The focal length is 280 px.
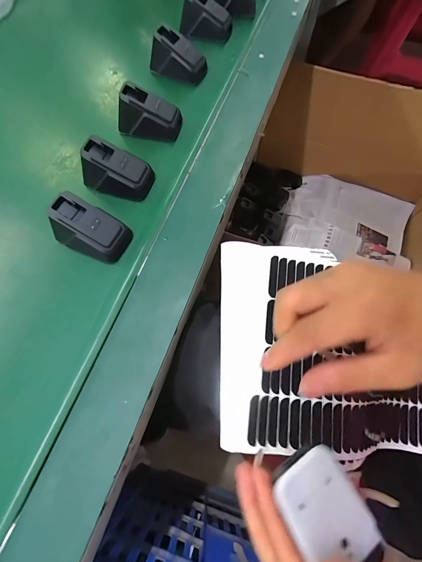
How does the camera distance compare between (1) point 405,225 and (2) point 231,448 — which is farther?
(1) point 405,225

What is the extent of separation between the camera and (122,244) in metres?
0.27

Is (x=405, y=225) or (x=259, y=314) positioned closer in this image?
(x=259, y=314)

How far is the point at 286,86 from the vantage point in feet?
2.07

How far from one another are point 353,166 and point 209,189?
0.65m

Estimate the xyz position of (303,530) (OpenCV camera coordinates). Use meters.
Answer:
(0.051, 0.137, 0.155)

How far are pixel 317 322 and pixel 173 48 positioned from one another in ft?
1.21

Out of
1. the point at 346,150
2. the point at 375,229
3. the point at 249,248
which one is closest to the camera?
the point at 249,248

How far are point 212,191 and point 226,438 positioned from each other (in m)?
0.24

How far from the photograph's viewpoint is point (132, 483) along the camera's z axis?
1.616 ft

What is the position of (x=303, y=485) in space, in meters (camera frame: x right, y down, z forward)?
(0.052, 0.116, 0.160)

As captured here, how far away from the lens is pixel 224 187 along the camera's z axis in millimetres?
301

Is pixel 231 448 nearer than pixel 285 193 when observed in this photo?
Yes

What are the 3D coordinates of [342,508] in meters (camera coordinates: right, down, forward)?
(0.077, 0.132, 0.164)

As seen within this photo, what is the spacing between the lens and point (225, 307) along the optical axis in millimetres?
247

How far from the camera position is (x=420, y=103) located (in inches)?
23.01

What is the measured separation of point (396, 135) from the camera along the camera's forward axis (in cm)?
65.2

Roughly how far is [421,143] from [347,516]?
78.9 centimetres

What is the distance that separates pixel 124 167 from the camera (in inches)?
11.06

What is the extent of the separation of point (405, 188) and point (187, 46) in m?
0.70

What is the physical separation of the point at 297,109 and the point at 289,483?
758 mm

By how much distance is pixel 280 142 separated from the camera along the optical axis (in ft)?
2.56

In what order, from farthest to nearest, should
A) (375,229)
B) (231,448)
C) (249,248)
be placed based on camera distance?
(375,229)
(249,248)
(231,448)
